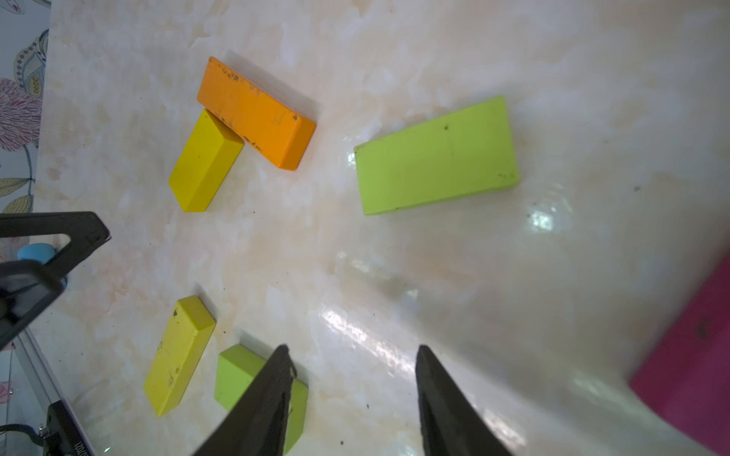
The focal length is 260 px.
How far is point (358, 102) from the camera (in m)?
0.129
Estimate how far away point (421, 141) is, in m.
0.102
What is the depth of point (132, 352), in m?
0.236
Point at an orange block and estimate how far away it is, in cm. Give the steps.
Location: (277, 130)
Opposite edges: (238, 135), (265, 93)
Size in the image = √((265 − 238)² + (135 − 93)²) = 50 px
Actual size ≈ 2.7 cm
Depth = focal length × actual size ÷ size in the image = 260 × 2.7 ÷ 50 = 14.0 cm
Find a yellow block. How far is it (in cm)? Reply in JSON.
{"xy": [191, 325], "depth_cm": 17.2}
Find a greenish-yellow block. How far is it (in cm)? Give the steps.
Location: (449, 157)
Opposite edges: (357, 172), (511, 140)
Size in the image = √((511 − 357)² + (172 − 140)²) = 157 px
Actual size ≈ 6.0 cm
Depth = focal length × actual size ÷ size in the image = 260 × 6.0 ÷ 157 = 9.9 cm
